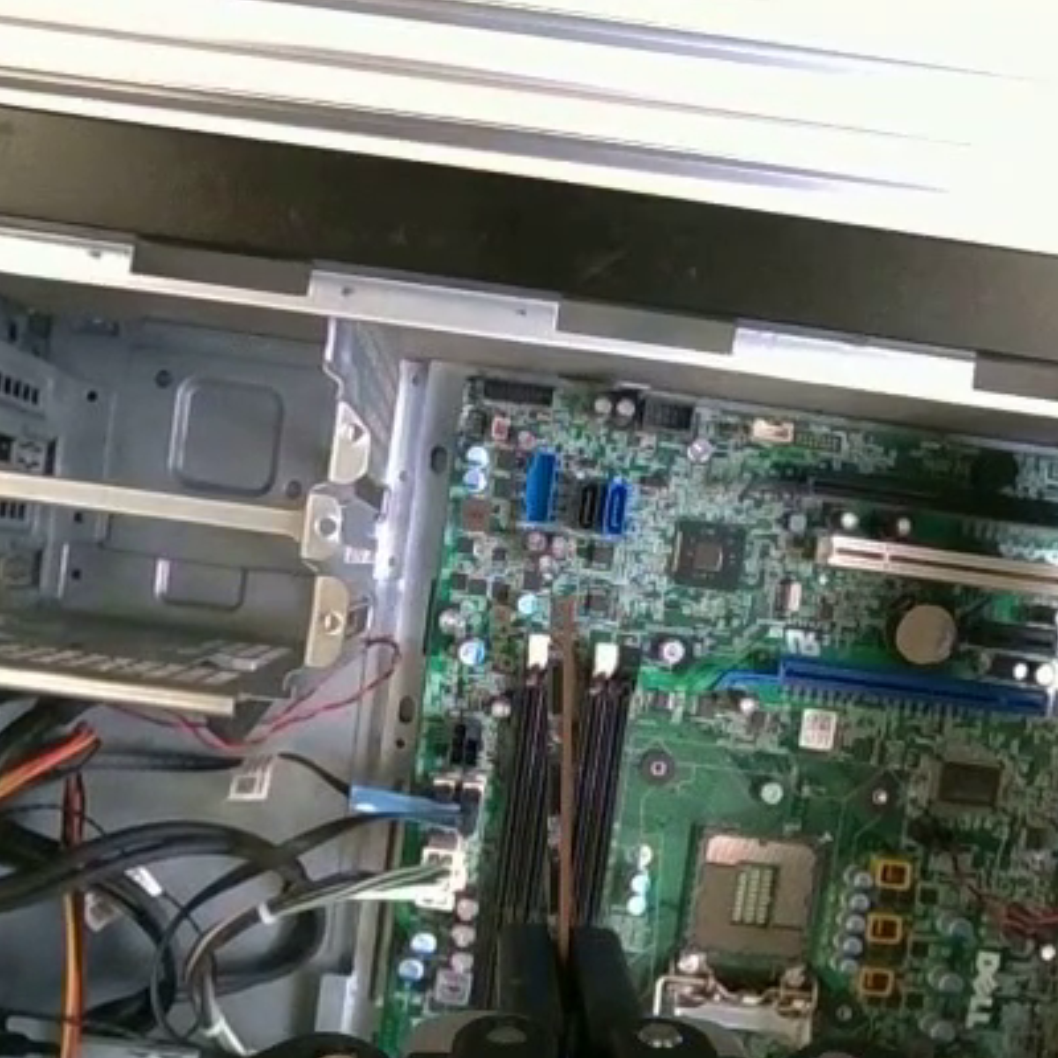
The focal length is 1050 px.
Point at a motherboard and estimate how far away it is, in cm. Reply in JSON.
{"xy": [858, 651], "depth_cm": 34.4}
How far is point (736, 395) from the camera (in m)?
0.326
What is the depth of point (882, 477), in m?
0.336
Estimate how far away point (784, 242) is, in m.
0.181
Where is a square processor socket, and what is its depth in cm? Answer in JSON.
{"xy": [752, 903], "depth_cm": 34.9}
